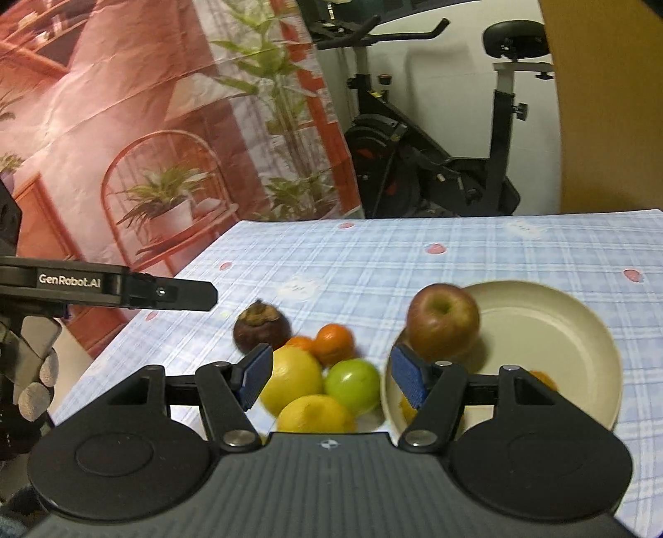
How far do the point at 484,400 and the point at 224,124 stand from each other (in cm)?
104.3

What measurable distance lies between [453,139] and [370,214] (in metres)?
0.531

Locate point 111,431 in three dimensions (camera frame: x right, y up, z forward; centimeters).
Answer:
(-4.7, -3.5, 4.9)

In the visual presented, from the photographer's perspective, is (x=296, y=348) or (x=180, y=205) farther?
(x=180, y=205)

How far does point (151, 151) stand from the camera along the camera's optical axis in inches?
30.83

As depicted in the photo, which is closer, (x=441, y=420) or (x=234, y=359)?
(x=441, y=420)

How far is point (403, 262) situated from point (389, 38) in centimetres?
112.3

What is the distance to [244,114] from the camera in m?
0.924

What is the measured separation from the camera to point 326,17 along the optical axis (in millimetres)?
1271

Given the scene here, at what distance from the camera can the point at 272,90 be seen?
94.6 cm

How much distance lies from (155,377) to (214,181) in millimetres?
980

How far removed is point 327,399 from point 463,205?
0.986 meters

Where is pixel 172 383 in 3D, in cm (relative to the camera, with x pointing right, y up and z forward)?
(-4.7, -3.4, 8.1)

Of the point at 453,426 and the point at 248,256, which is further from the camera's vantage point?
the point at 248,256

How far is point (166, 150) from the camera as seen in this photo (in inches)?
31.94

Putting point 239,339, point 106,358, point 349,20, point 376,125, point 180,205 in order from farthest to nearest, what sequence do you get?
point 349,20 → point 376,125 → point 180,205 → point 106,358 → point 239,339

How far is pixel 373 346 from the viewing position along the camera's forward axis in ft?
0.953

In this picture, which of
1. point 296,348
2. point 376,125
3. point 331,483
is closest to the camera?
point 331,483

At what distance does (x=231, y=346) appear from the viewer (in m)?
0.349

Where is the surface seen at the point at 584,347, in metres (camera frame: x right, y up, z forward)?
(0.208, -0.063, 0.180)

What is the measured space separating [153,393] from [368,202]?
55.17 inches

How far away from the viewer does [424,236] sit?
0.421 metres

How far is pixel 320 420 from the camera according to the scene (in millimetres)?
174
